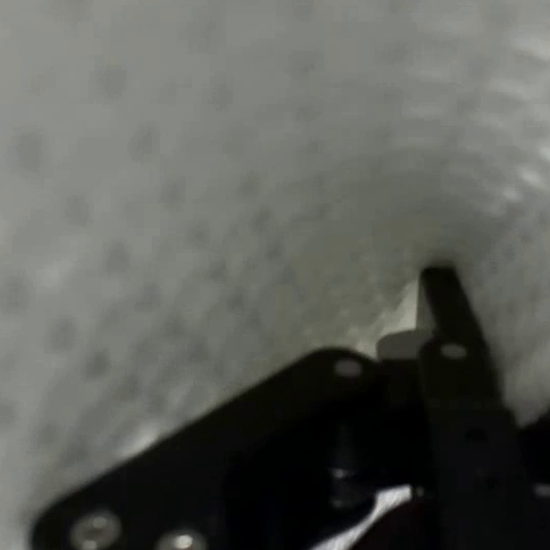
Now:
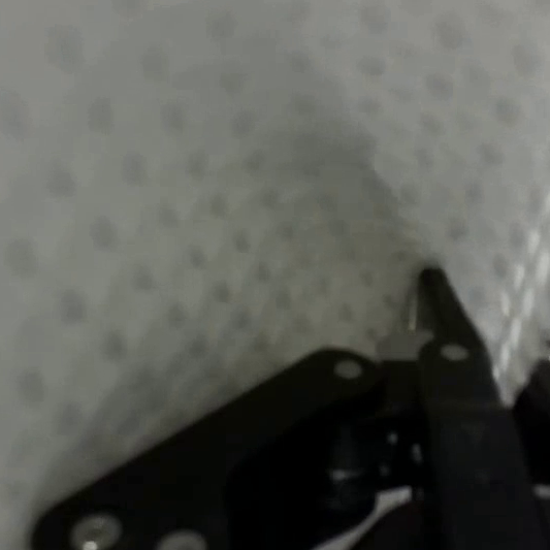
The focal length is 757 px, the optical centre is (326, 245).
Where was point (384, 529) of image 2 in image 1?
on the gripper
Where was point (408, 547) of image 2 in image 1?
on the gripper
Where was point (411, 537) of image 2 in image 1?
on the gripper
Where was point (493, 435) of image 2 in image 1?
on the gripper
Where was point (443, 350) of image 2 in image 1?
on the gripper
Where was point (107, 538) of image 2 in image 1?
on the gripper
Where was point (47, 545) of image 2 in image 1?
on the gripper
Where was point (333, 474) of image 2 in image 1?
on the gripper
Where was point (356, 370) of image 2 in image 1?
on the gripper
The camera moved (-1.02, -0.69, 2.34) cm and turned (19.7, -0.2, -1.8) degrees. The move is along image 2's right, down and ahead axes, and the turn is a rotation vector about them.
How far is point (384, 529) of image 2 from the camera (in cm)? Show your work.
In image 1: it moves with the camera, so can't triangulate
Depth ≈ 9.0 cm
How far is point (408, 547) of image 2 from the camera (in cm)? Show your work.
In image 1: it moves with the camera, so can't triangulate
Depth ≈ 8.6 cm
